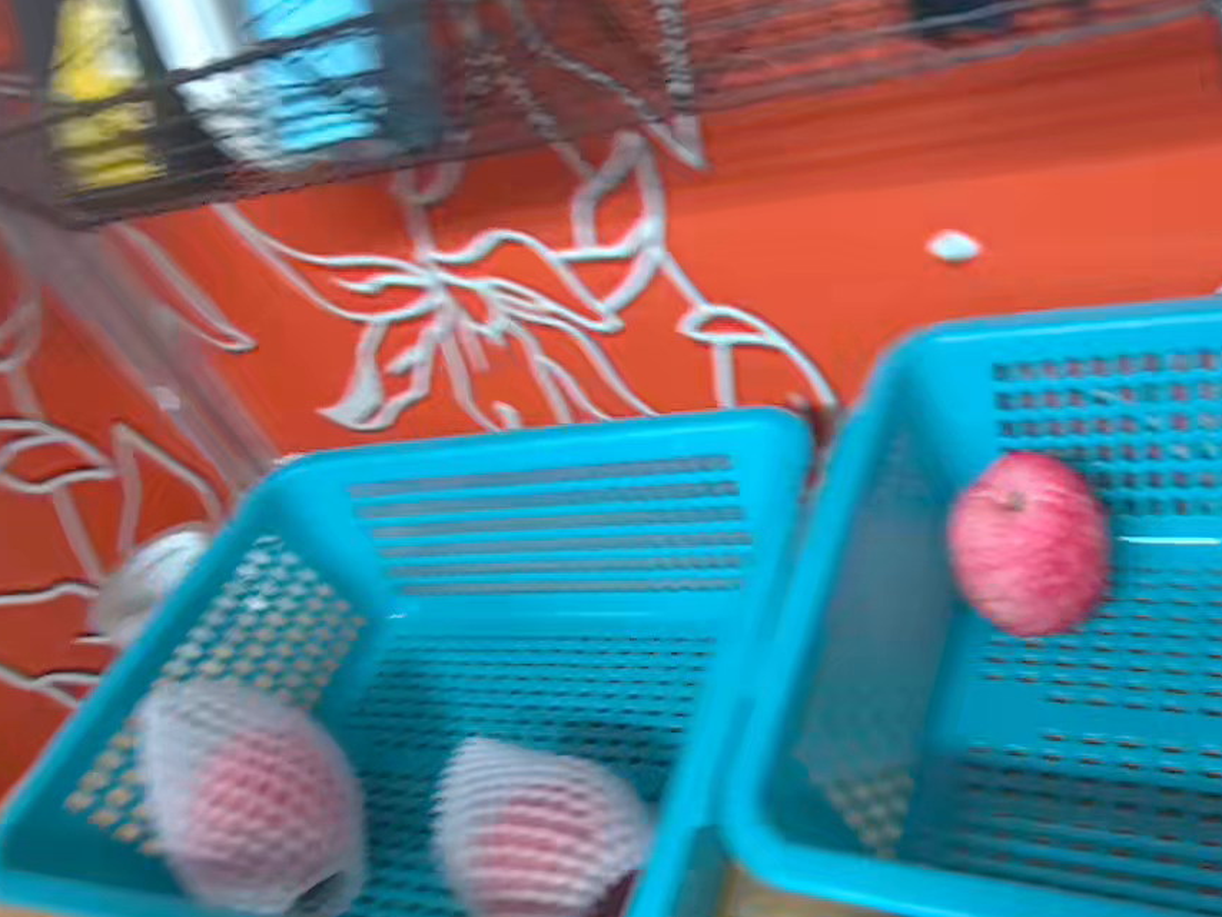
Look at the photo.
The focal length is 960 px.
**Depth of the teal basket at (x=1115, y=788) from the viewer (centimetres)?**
Roughly 38.6 cm.

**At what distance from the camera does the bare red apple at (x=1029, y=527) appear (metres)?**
Roughly 0.411 m from the viewpoint.

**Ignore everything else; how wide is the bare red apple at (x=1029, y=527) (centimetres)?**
Maybe 6.7 cm.

